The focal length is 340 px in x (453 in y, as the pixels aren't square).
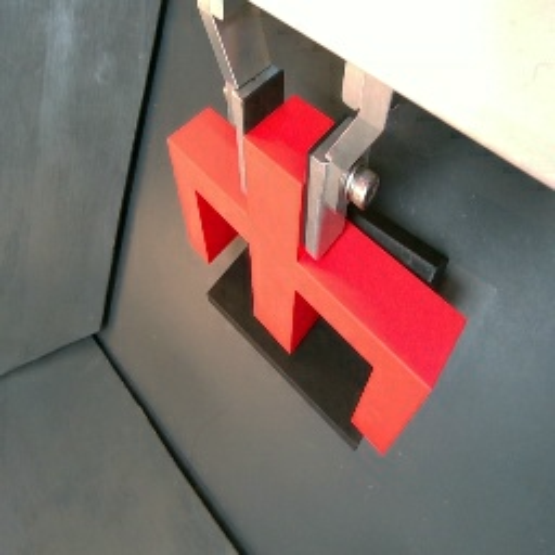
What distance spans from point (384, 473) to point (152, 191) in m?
0.26

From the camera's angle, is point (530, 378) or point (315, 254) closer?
point (315, 254)

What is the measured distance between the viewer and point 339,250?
145 millimetres

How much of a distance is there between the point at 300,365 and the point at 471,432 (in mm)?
97

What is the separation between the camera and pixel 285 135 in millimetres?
131

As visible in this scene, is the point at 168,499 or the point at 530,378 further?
the point at 168,499

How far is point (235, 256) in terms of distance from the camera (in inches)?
10.42

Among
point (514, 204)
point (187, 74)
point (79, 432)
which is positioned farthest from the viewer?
point (79, 432)

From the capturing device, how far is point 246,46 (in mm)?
125

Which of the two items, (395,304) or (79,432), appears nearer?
(395,304)

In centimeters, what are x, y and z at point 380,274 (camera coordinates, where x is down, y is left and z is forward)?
(-0.1, -4.5, 13.9)

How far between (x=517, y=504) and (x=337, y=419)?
0.10 m

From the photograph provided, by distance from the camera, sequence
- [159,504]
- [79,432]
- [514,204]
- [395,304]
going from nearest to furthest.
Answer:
1. [395,304]
2. [514,204]
3. [159,504]
4. [79,432]

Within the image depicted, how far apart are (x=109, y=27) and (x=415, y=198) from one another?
0.26 m

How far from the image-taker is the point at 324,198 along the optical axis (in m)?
0.12

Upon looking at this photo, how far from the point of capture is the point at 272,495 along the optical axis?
10.33 inches

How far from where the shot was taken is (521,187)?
0.16 meters

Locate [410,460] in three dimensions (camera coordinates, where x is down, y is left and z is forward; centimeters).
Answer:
(8.3, -8.4, 20.1)

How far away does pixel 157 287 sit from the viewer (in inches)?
12.57

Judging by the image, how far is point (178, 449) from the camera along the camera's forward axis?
0.32m

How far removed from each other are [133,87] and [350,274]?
0.817 ft

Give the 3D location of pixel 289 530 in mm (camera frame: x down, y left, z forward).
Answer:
(145, -14, 256)

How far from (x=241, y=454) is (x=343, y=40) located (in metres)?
0.25
